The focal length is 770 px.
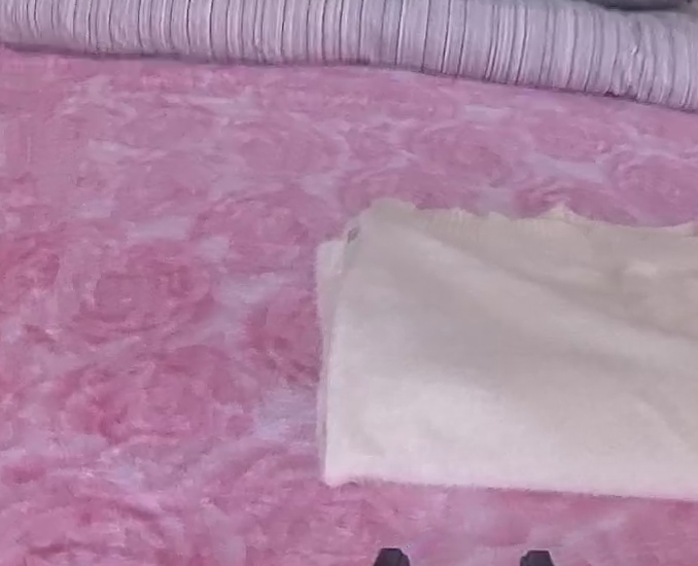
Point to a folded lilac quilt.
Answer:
[382,25]

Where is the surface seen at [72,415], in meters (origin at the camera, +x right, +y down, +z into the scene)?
(-0.159, 0.070, 0.414)

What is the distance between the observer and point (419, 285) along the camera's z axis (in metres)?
0.454

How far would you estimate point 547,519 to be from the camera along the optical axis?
0.359 m

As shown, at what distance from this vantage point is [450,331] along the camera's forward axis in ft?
1.356

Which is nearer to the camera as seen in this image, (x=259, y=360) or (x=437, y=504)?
(x=437, y=504)

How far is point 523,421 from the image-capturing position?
38.0 centimetres

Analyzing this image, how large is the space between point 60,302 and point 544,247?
35.0 centimetres

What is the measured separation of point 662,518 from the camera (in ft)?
1.185

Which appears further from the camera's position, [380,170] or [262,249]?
[380,170]

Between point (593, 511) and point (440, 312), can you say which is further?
point (440, 312)

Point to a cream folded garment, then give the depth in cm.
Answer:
(641,364), 40.1 cm

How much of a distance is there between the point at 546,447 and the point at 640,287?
0.211m

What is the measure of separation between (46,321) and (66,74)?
20.96 inches

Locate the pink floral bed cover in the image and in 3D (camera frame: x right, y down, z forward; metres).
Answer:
(23, 301), at (-0.231, 0.007, 0.511)

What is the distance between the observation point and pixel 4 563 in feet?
1.057

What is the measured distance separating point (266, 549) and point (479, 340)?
15.9 centimetres

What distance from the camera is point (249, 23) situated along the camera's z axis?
90.7cm

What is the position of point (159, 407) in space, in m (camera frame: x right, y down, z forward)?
(-0.109, 0.067, 0.424)

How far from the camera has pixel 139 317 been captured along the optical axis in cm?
50.1
